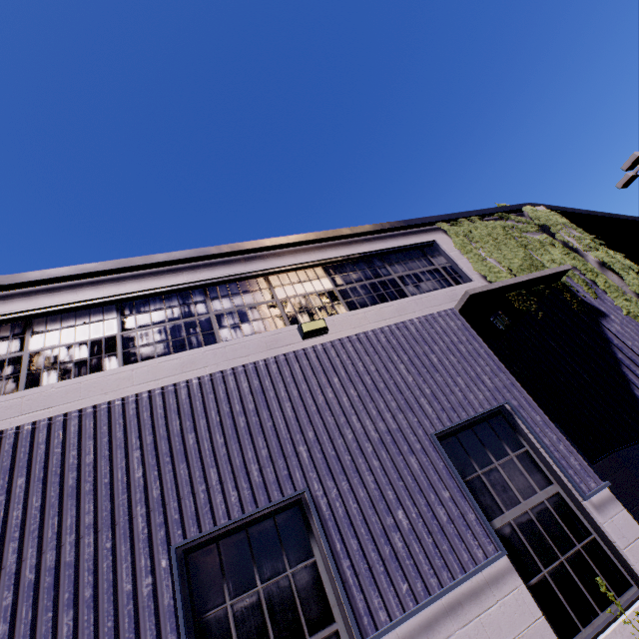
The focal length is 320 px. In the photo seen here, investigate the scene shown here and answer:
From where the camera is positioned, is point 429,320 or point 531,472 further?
point 429,320

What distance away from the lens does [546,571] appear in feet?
12.8

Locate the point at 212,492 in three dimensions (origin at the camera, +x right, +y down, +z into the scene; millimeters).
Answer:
(-1281, 2068, 3814)

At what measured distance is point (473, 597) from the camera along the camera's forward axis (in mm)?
3525

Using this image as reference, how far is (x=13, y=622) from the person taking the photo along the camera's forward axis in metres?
2.95

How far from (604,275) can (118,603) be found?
10.7 meters

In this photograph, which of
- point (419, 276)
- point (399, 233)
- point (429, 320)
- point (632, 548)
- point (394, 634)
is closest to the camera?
point (394, 634)

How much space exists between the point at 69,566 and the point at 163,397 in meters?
1.90

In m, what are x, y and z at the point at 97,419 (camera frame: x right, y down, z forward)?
(-2.89, 1.30, 4.15)

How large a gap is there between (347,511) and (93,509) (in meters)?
2.89

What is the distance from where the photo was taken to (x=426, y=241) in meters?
7.77

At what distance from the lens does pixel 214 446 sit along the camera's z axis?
4.14 m

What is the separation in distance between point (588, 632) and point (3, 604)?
20.0 feet

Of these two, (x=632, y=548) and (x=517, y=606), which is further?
(x=632, y=548)

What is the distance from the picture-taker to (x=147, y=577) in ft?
10.7

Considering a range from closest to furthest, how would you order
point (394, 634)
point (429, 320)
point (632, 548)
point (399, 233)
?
point (394, 634)
point (632, 548)
point (429, 320)
point (399, 233)

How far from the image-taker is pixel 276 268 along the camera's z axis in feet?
21.2

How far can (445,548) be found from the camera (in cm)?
378

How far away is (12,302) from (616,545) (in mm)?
9308

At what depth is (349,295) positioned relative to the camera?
21.1ft

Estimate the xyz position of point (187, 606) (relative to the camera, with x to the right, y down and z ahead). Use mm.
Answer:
(-1330, 2885, 3211)

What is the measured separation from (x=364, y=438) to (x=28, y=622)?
12.6 feet

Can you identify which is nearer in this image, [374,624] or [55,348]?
[374,624]
